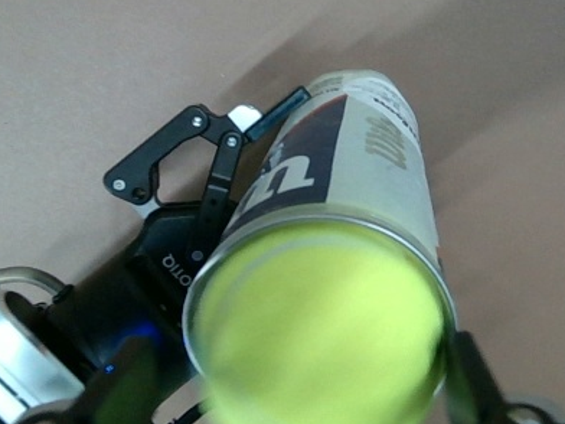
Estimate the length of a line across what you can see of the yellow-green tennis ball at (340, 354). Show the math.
True span: about 6.3 cm
Edges: (196, 354), (440, 354)
Span in the image = 440 - 196 = 244 px
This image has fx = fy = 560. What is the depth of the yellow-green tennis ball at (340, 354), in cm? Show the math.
Depth = focal length * true span / span in the image = 560 * 6.3 / 244 = 14.5 cm
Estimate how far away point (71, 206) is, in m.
0.379
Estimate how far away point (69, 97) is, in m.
0.354
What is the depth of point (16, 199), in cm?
37.9
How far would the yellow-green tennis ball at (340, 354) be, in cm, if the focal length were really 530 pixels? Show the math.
Depth = focal length * true span / span in the image = 530 * 6.3 / 244 = 13.7 cm
